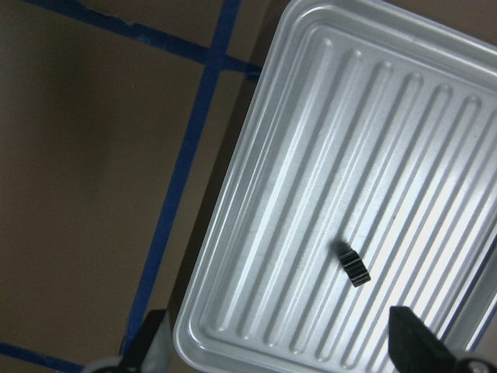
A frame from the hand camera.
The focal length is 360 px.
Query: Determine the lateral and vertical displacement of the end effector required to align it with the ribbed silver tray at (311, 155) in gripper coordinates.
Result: Right: 2.7 centimeters; up: 6.9 centimeters.
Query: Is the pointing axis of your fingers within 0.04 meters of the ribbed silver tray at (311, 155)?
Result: No.
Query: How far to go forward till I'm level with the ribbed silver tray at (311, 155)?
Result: About 7.7 centimeters.
